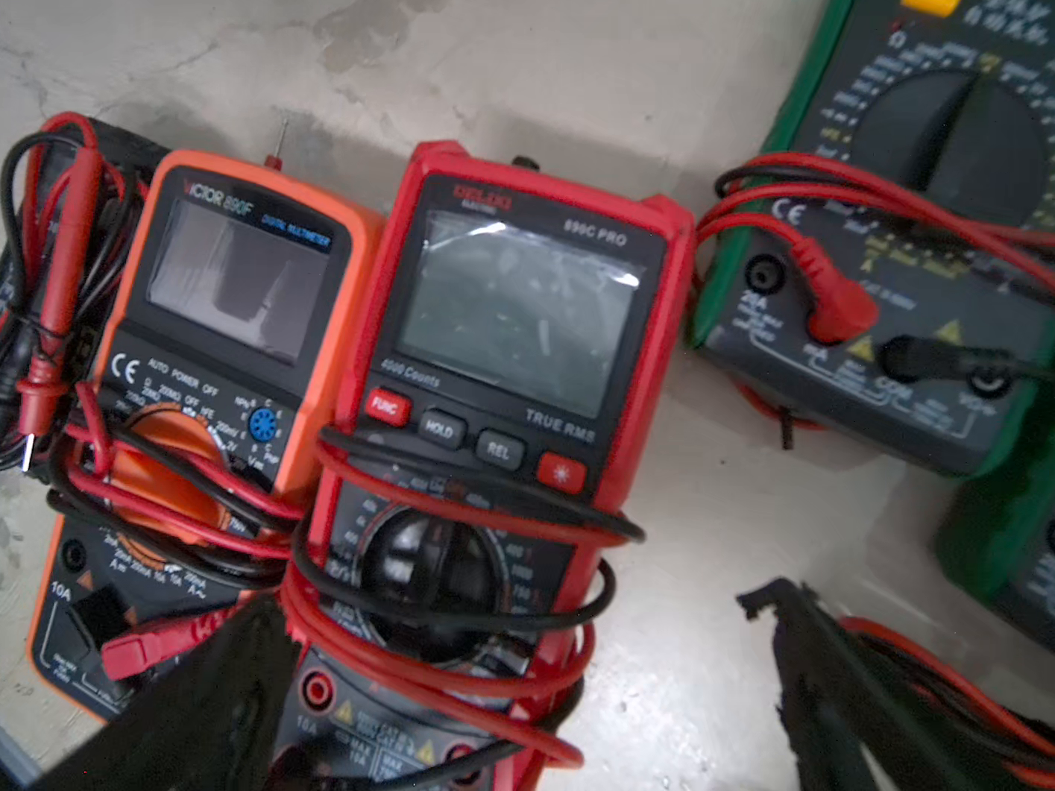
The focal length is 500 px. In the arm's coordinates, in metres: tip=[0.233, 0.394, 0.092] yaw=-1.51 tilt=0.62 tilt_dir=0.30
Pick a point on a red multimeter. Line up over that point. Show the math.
Red multimeter: pixel (501, 329)
Going straight down, the gripper lands at: (548, 581)
Error right in the image ≈ -0.013 m
Error up in the image ≈ 0.058 m
Image right, in the arm's axes = (cos(yaw), sin(yaw)) = (cos(-1.51), sin(-1.51)) = (0.061, -0.998)
Image up, in the arm's axes = (-sin(yaw), cos(yaw)) = (0.998, 0.061)
Move = error right · image right + error up · image up = -0.013 · (0.061, -0.998) + 0.058 · (0.998, 0.061) = (0.057, 0.017) m
New position = tip + move = (0.233, 0.394) + (0.057, 0.017) = (0.290, 0.411) m
Length of the move = √(0.057² + 0.017²) = 0.059 m
Lined up to begin with (within 0.02 m)? 0.059 ≥ 0.02, so no
